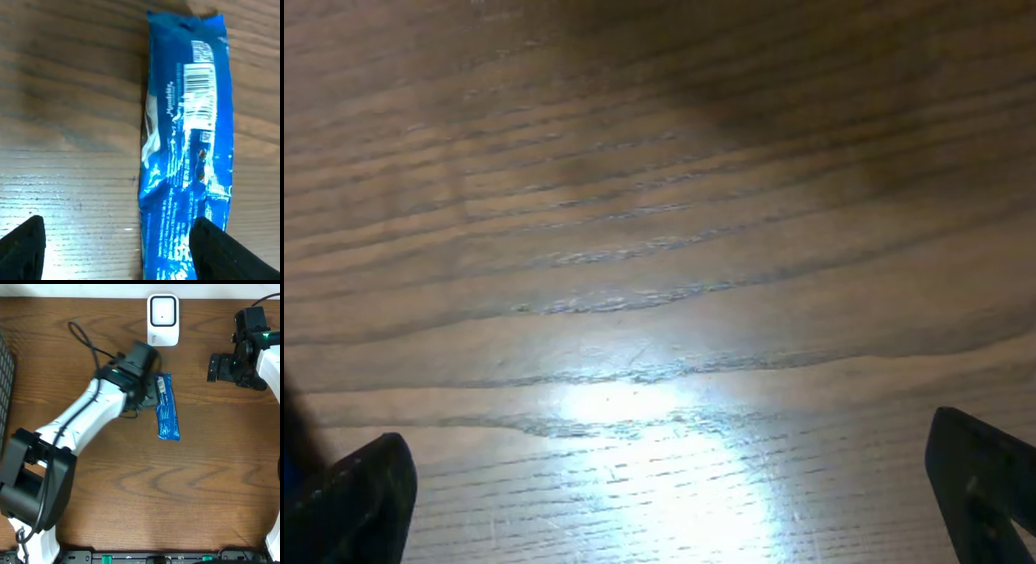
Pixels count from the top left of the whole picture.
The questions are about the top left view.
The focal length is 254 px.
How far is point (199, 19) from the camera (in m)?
0.157
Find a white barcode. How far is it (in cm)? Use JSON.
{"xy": [201, 76], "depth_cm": 12.9}
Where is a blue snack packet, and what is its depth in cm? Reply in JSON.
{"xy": [184, 148], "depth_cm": 13.8}
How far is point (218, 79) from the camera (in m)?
0.131
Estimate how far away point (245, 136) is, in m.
0.189
